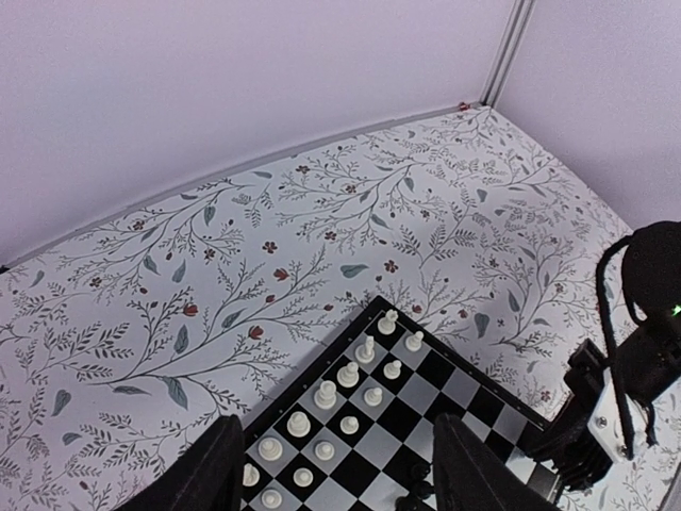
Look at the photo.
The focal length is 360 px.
Between the surface at (x=266, y=226) and the surface at (x=482, y=174), the lens is nearest to the surface at (x=266, y=226).
Measured point to point, the surface at (x=482, y=174) and the surface at (x=151, y=134) are 0.499 m apart.
The camera sees the surface at (x=151, y=134) at a depth of 0.401 m.
The surface at (x=458, y=188) lies at a distance from the surface at (x=369, y=384) of about 0.338 m.
The distance between the lens and the surface at (x=620, y=178) is 0.572 m.
The Euclidean distance from the surface at (x=94, y=390) to the surface at (x=266, y=226) measures 0.272 m.
Between the surface at (x=458, y=188) and the surface at (x=94, y=390), the one closer to the camera is the surface at (x=94, y=390).
